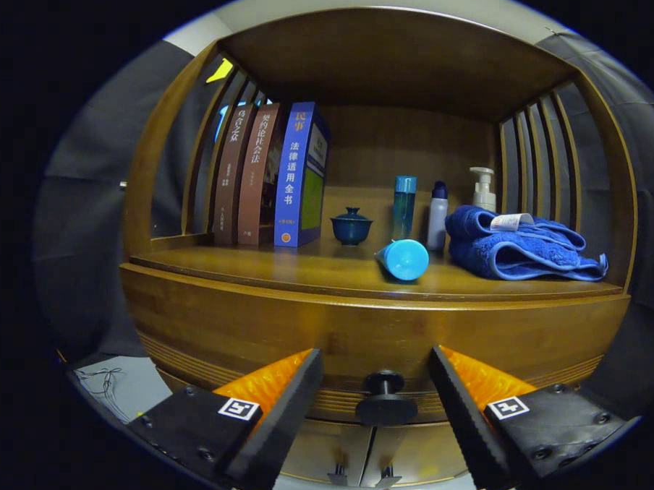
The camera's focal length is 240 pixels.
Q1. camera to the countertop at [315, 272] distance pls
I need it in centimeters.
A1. Approximately 19.2 centimeters.

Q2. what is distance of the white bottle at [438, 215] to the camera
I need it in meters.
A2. That's 0.369 meters.

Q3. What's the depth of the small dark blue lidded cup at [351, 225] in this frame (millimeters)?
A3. 380 millimeters from the camera.

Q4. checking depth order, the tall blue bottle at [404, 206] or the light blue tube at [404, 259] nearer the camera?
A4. The light blue tube is in front.

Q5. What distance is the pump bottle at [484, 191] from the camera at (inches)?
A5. Close to 13.9 inches.

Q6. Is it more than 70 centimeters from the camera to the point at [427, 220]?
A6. no

